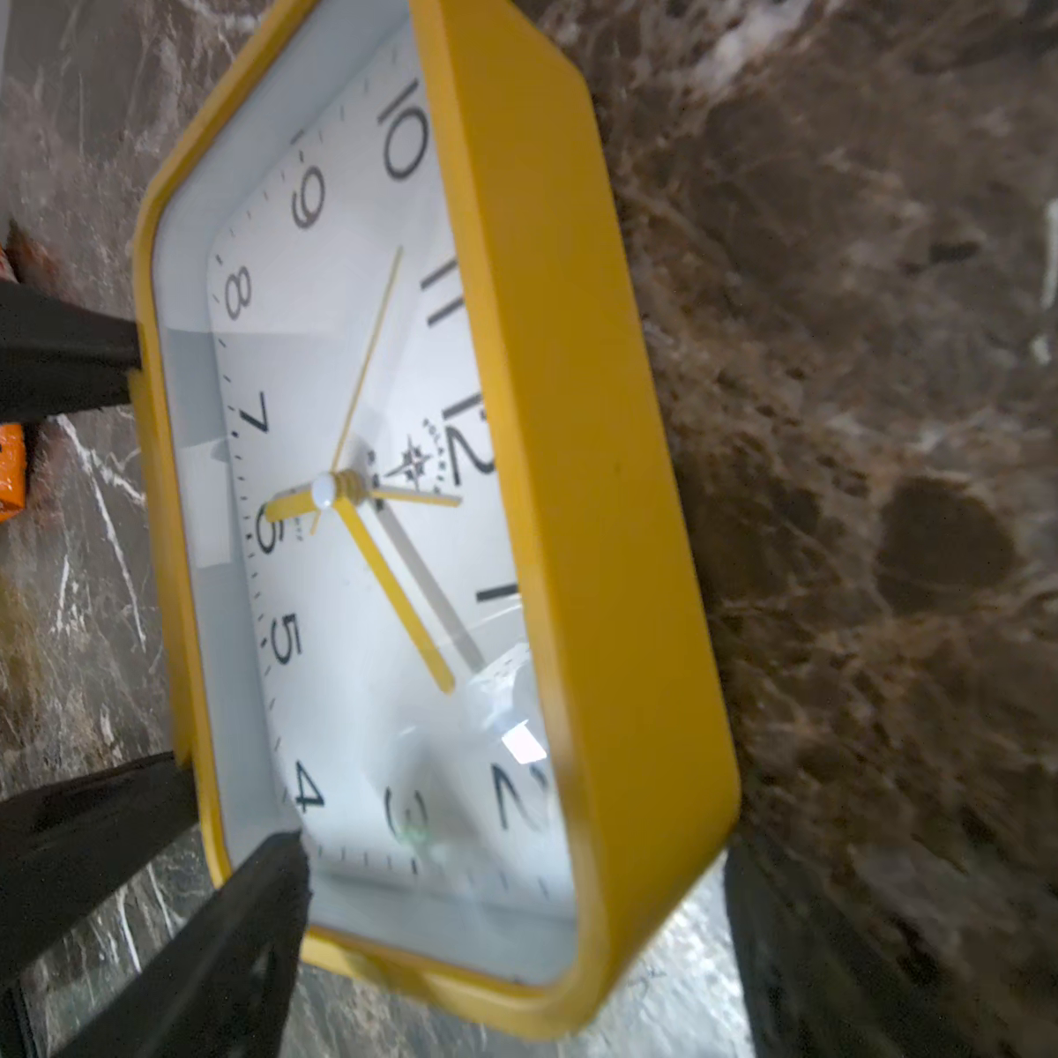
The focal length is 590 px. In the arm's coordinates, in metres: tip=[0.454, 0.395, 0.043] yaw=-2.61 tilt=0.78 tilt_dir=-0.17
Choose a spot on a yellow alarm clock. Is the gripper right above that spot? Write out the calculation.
Yellow alarm clock: pixel (447, 692)
Going straight down, the gripper lands at: (515, 862)
Gap right in the image: about -0.009 m
Gap up in the image: about 0.025 m
Image right, in the arm's axes = (cos(yaw), sin(yaw)) = (cos(-2.61), sin(-2.61)) = (-0.862, -0.507)
Image up, in the arm's axes = (-sin(yaw), cos(yaw)) = (0.507, -0.862)
Move = gap right * image right + gap up * image up = -0.009 * (-0.862, -0.507) + 0.025 * (0.507, -0.862) = (0.020, -0.017) m
New position = tip + move = (0.454, 0.395) + (0.020, -0.017) = (0.474, 0.378) m
Distance to move = sqrt(0.020^2 + (-0.017)^2) = 0.026 m
Lined up (within 0.02 m)? 0.026 >= 0.02, so no
